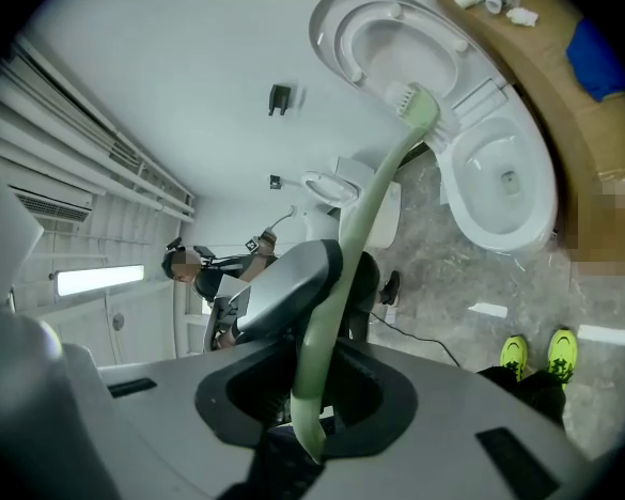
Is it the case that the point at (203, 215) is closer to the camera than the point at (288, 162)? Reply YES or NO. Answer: NO
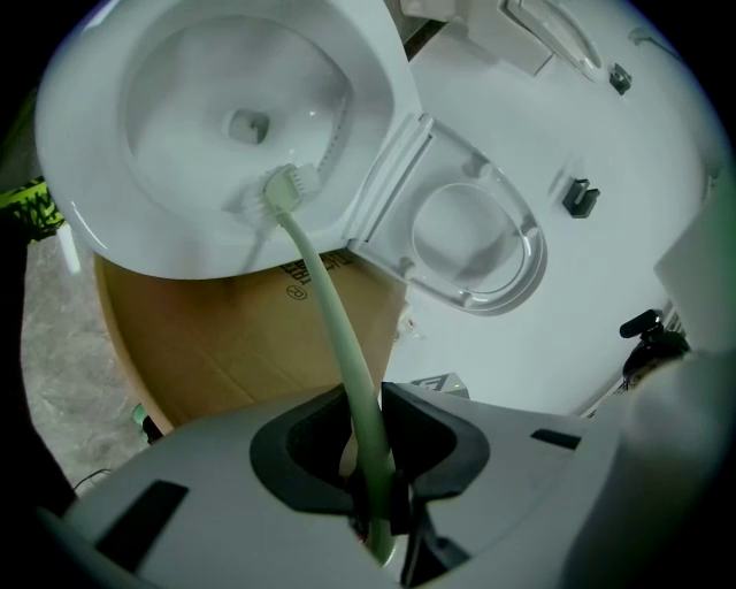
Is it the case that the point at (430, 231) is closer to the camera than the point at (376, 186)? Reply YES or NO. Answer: NO
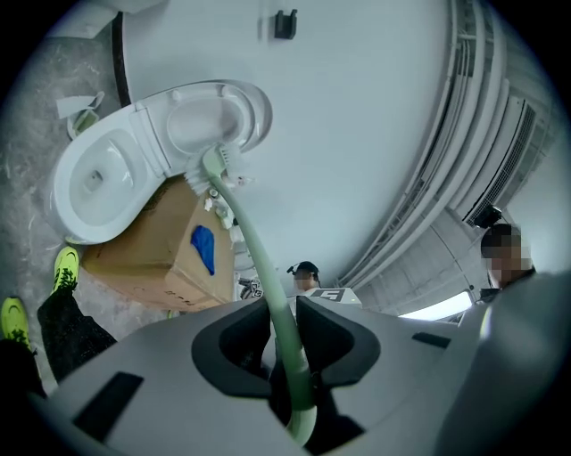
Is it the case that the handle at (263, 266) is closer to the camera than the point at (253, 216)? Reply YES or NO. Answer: YES
